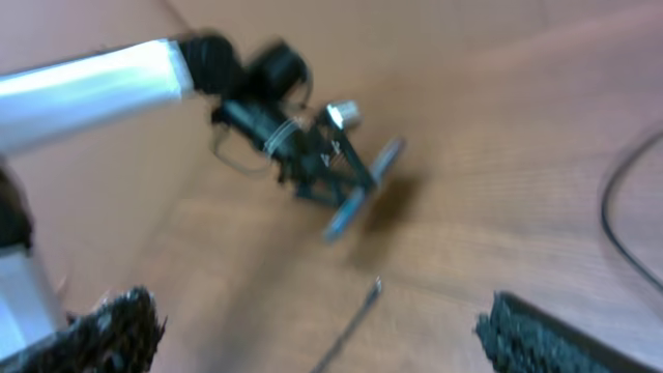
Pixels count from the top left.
the spot at pixel column 294, row 218/the spot at pixel column 437, row 337 farther from lens: the spot at pixel column 294, row 218
front-most of the spot at pixel column 586, row 209, the spot at pixel column 307, row 234: the spot at pixel column 586, row 209
real distance the spot at pixel column 529, row 284 to the spot at pixel column 437, row 337: 10.4 cm
foreground pick, the spot at pixel column 529, row 284 vs the spot at pixel column 465, row 257: the spot at pixel column 529, row 284
the spot at pixel column 636, row 60 range from camera: 38.7 cm
the spot at pixel column 307, row 234 to the spot at pixel column 636, row 60 straight line: 48.2 cm
